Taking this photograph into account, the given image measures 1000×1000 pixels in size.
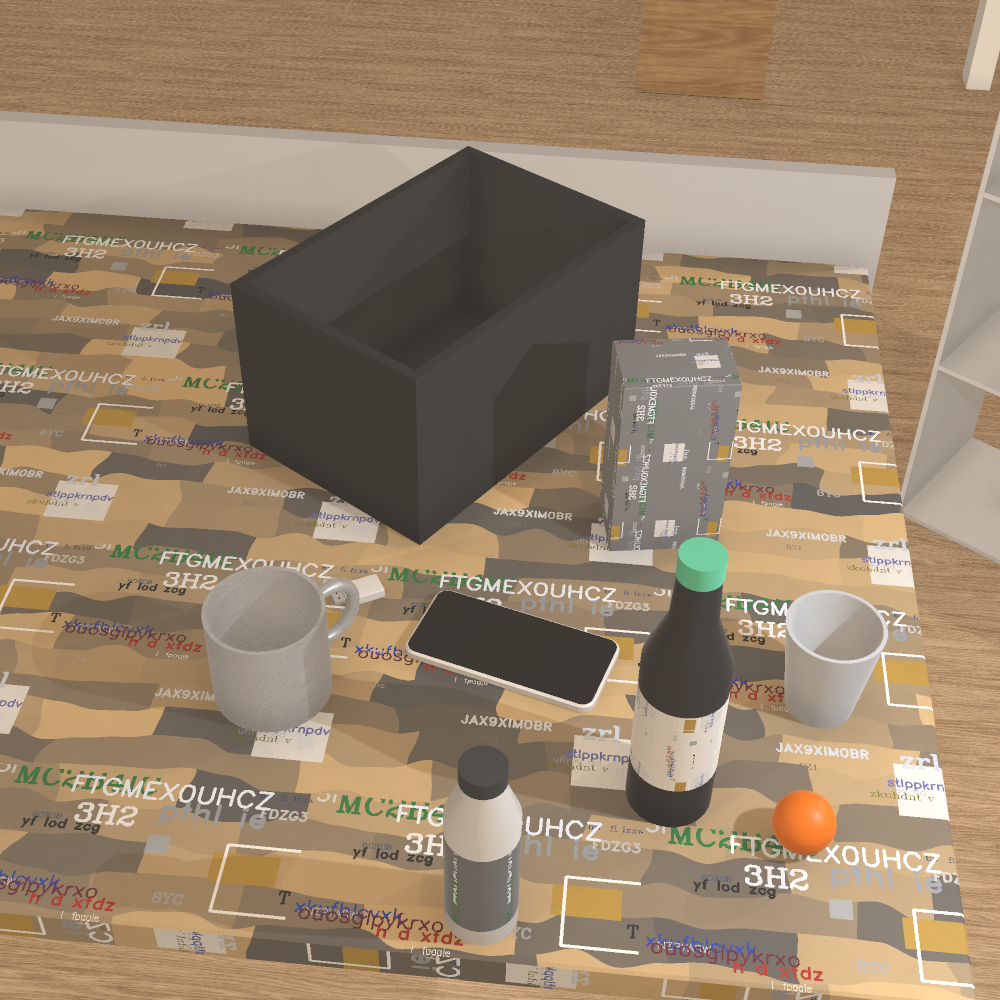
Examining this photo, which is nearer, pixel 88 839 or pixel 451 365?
pixel 88 839

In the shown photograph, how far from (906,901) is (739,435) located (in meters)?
0.49

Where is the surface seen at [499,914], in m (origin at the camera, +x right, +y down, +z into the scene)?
(0.000, 0.260, 0.943)

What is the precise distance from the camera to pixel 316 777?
105.8cm

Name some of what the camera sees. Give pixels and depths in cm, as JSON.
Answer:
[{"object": "ball", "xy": [804, 822], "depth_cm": 99.0}, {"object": "cup", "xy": [832, 636], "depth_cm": 110.9}]

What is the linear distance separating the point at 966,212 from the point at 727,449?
2.37 metres

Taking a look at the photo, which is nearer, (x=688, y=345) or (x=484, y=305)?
(x=688, y=345)

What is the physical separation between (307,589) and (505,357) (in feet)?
0.85

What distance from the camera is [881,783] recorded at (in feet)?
3.49

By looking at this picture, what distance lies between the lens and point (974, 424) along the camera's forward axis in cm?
267.3

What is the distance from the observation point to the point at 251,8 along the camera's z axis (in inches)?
158.40

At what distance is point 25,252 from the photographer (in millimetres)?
1555

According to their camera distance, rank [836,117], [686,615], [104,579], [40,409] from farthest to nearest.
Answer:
[836,117] → [40,409] → [104,579] → [686,615]

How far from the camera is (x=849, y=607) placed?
3.575ft

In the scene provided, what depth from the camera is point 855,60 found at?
12.634ft

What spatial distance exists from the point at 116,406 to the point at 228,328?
0.15m

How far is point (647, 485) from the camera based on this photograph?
1189 millimetres

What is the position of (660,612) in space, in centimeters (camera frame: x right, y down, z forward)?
(12.6, 8.9, 118.4)
